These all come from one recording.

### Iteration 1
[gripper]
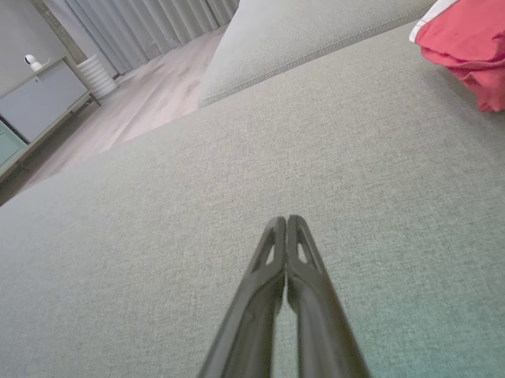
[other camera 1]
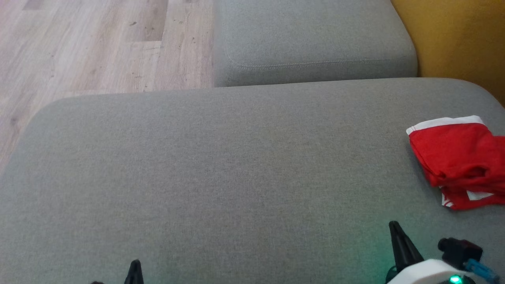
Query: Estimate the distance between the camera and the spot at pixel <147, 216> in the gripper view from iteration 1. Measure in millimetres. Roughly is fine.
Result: 288mm

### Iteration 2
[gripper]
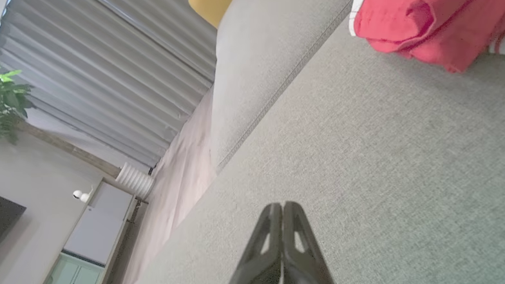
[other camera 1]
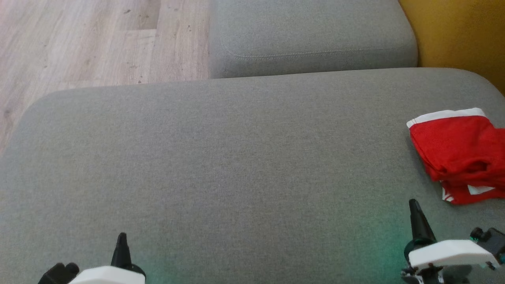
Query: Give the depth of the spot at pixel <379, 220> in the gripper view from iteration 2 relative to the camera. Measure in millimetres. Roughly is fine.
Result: 175mm
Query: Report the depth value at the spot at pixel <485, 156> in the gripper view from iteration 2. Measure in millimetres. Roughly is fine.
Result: 146mm
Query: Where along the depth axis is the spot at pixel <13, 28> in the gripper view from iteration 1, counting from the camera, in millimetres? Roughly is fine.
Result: 2800mm
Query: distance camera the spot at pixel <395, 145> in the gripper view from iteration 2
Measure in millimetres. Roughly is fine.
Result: 197mm
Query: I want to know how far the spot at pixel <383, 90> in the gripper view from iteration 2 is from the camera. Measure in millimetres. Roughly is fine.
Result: 238mm
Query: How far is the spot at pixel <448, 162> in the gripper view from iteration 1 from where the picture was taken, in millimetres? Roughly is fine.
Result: 180mm
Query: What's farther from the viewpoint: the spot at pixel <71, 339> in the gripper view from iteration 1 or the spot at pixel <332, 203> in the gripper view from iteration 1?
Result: the spot at pixel <71, 339> in the gripper view from iteration 1
